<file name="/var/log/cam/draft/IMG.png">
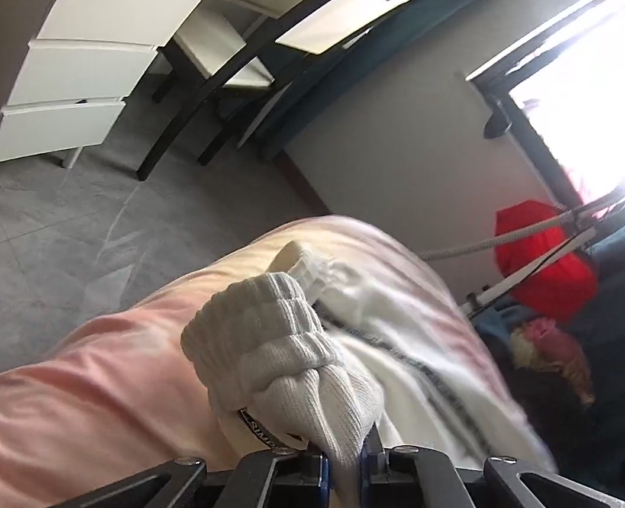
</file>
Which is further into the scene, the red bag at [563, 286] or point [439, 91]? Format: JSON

{"result": "point [439, 91]"}

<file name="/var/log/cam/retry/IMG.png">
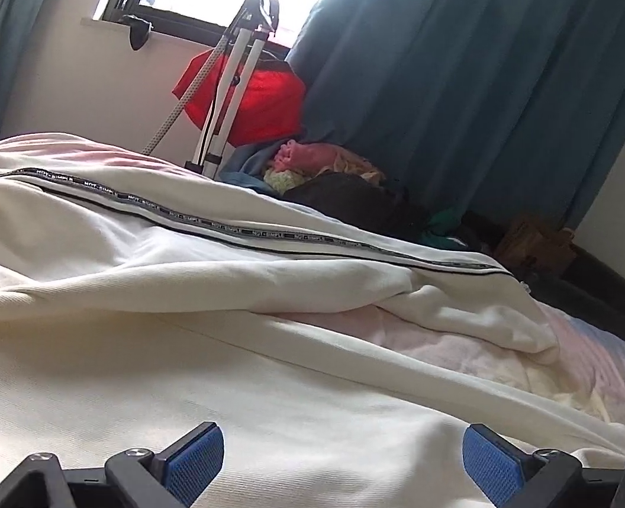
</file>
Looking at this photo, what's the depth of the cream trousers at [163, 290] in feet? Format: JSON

{"result_ft": 1.0}

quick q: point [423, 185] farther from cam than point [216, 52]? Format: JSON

{"result": true}

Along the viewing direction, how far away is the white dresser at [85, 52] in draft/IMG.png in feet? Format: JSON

{"result_ft": 2.5}

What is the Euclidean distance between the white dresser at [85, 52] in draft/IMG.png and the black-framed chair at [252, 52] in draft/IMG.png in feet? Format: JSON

{"result_ft": 1.4}

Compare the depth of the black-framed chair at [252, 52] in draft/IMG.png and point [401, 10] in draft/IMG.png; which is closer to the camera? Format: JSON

{"result": "black-framed chair at [252, 52] in draft/IMG.png"}

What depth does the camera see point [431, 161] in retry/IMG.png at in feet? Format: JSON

{"result_ft": 5.8}

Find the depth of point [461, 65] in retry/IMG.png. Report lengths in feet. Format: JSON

{"result_ft": 5.4}

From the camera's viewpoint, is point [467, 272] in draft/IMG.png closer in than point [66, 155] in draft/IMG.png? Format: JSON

{"result": false}

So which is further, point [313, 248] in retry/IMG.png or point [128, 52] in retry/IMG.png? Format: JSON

{"result": "point [128, 52] in retry/IMG.png"}

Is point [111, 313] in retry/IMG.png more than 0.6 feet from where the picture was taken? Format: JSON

{"result": true}

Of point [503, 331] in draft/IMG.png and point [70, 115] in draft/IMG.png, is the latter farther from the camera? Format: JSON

{"result": false}

